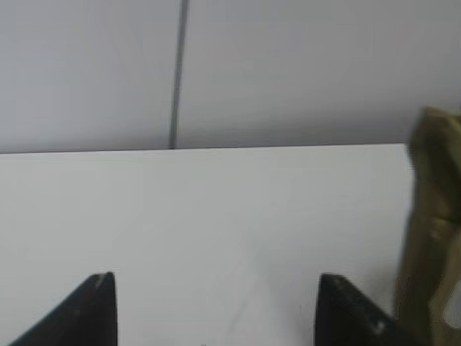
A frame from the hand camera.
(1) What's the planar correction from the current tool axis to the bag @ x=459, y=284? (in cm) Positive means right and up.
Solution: 9.6, -3.4
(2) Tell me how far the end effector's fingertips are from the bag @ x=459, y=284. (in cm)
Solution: 12.0
